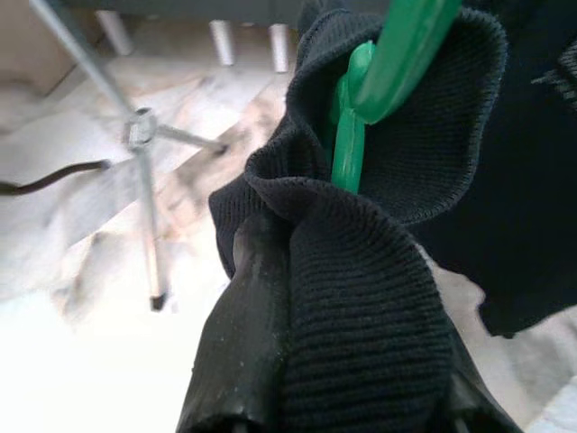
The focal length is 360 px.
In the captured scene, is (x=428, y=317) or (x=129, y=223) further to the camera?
(x=129, y=223)

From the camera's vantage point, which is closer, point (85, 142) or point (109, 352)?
point (109, 352)

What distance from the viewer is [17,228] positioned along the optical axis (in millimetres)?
874

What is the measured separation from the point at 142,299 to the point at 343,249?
2.538 feet

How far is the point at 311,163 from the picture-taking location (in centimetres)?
8.6

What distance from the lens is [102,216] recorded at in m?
0.86

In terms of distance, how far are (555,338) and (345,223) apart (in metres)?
0.78

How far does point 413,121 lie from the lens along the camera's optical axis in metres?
0.08

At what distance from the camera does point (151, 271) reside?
70.3 cm

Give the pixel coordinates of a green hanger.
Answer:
(378, 72)

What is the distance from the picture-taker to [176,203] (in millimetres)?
856

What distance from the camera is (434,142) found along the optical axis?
0.08 m

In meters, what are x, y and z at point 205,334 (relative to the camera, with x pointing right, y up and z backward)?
(-0.015, -0.021, -0.064)

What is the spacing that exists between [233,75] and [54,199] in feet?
1.93

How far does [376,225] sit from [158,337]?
0.74 m

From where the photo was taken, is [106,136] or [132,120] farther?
[106,136]

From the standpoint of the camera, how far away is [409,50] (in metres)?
0.07

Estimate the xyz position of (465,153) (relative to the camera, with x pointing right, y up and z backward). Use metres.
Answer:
(0.036, 0.013, -0.074)
